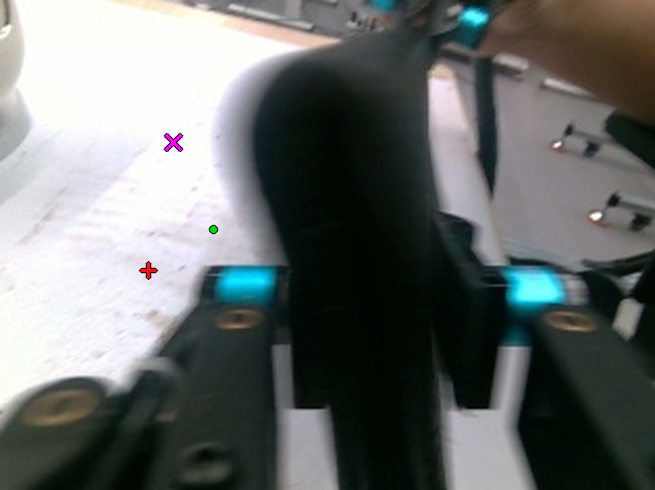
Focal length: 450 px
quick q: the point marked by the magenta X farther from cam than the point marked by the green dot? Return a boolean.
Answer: true
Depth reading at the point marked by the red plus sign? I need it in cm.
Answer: Maybe 22.9 centimeters.
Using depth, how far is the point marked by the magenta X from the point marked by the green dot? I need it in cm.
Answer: roughly 9.8 centimeters
